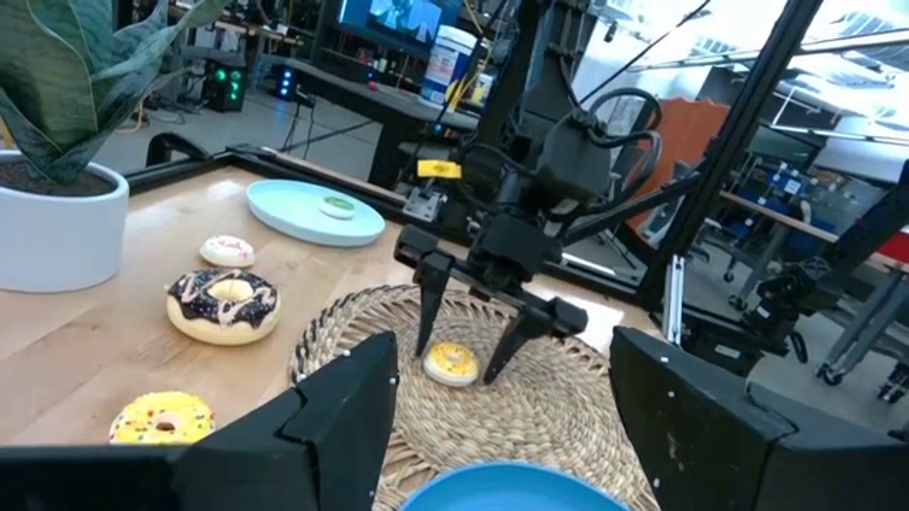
Identify whether the yellow sprinkled donut at x=168, y=418 is left or right of the gripper in the image.
left
how far forward along the approach axis is the yellow sprinkled donut at x=168, y=418 relative to the finger tips
I need it in millimeters. Just the number.
114
In the wrist image, what vertical offset does the yellow sprinkled donut at x=168, y=418 have from the end effector's pointing axis, in millimeters? Just the number. Count down as positive.
115
